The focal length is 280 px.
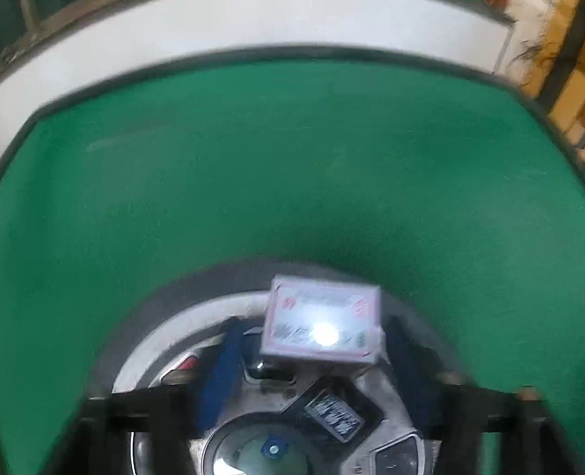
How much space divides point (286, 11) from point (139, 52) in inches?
9.13

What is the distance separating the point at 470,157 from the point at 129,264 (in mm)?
311

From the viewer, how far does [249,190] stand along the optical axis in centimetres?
20.6

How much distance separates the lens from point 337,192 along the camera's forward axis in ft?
0.672

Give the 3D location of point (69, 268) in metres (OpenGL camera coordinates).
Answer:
(-0.177, -0.021, -0.172)

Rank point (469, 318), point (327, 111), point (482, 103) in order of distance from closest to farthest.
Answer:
1. point (469, 318)
2. point (327, 111)
3. point (482, 103)

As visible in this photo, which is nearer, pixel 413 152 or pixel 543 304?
pixel 543 304

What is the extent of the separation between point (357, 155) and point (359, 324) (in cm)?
16.1

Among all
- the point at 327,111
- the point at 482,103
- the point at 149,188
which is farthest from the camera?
the point at 482,103

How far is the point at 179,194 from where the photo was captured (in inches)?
8.07

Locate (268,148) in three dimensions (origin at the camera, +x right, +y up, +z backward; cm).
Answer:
(-2.1, 7.5, -23.0)

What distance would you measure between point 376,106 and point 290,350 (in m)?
0.264

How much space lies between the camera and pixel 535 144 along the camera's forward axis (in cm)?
26.4

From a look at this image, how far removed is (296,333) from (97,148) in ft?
0.945

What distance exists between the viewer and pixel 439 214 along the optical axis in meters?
0.196

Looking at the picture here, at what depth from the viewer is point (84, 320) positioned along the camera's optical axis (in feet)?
0.498

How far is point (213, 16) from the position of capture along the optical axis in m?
0.309

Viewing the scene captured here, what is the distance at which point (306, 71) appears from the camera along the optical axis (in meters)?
0.310

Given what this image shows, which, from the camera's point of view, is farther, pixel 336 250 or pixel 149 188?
pixel 149 188

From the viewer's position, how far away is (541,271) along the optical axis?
0.169m

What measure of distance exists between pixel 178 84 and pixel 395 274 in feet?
1.089

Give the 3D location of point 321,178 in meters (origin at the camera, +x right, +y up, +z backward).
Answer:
(0.021, 0.045, -0.212)
